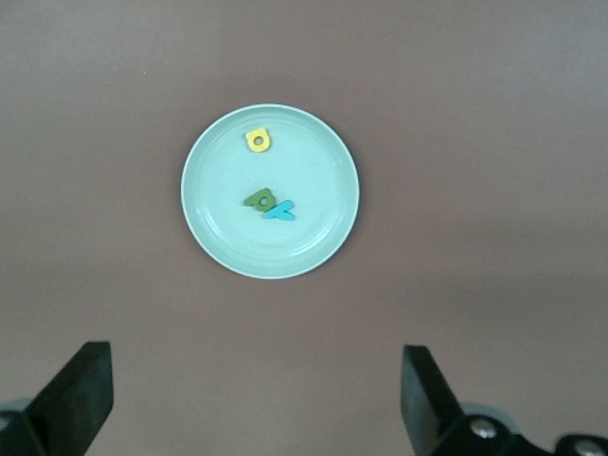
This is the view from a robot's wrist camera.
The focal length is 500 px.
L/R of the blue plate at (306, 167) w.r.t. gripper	right
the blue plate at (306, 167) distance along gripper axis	405 mm
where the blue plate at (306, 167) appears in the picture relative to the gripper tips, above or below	above
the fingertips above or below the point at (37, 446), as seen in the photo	above
